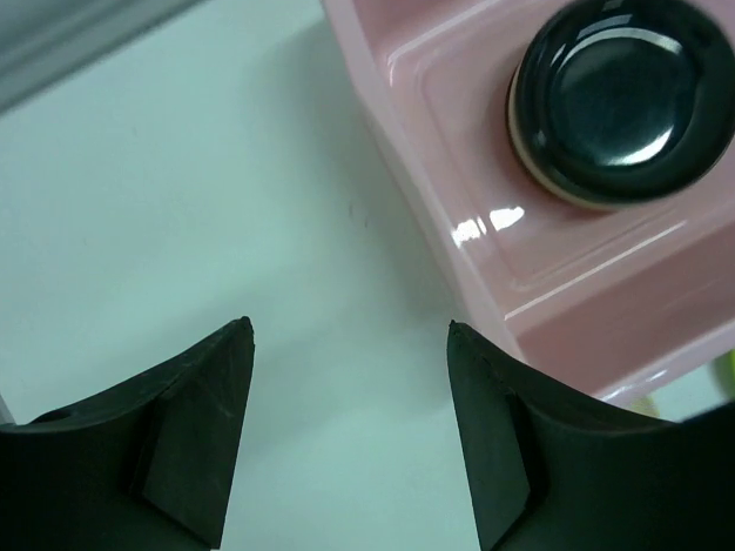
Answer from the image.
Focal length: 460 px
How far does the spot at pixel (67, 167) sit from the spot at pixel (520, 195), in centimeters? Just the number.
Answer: 38.7
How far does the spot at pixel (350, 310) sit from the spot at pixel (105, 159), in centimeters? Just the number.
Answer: 24.7
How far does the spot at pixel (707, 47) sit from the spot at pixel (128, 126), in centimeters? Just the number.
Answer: 45.0
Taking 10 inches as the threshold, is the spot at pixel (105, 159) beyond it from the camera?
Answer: Yes
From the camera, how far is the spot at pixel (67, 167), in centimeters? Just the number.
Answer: 39.5
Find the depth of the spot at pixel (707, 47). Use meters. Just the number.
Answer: 0.316
